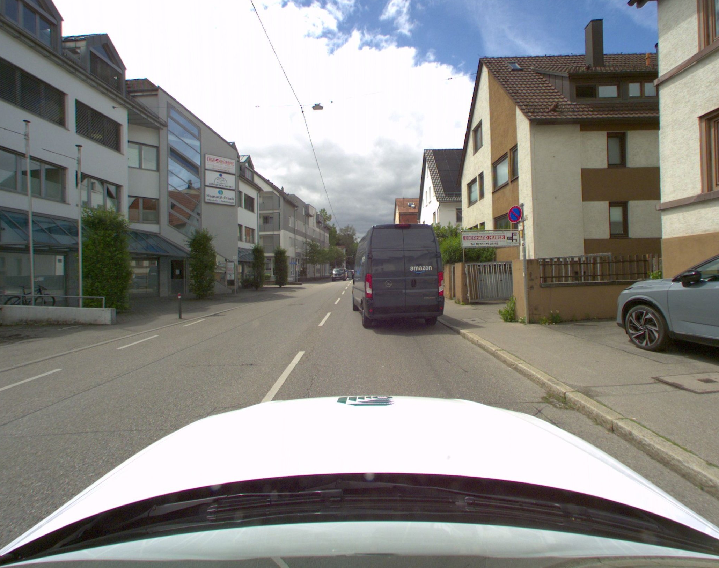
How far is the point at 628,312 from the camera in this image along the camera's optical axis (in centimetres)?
569

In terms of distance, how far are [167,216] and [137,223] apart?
5.31 feet

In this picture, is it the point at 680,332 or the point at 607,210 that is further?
the point at 607,210

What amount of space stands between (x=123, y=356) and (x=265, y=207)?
40868 mm

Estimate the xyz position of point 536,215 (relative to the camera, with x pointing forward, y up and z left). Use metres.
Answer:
(13.52, 2.74, -7.15)

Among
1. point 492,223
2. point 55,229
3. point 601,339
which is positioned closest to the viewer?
point 601,339

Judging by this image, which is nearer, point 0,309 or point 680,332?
point 680,332

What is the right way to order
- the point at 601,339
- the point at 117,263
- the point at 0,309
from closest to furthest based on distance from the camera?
the point at 601,339, the point at 0,309, the point at 117,263

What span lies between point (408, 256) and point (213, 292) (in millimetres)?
14999

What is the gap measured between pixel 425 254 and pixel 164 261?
59.8 feet

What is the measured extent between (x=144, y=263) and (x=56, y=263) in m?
5.98

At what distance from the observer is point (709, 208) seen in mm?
6757

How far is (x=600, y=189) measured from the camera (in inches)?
533

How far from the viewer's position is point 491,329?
769 centimetres

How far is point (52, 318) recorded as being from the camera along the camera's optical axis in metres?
10.6

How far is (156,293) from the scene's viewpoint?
68.0ft

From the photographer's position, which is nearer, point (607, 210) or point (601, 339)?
point (601, 339)

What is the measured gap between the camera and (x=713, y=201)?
6668mm

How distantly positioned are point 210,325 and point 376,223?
6060mm

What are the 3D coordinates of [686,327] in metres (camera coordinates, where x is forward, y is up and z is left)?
(4.66, -0.59, -4.48)

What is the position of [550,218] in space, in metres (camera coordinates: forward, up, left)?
(13.54, 2.64, -7.71)

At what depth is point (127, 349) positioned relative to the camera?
7.31 metres

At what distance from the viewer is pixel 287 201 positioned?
45.9 m
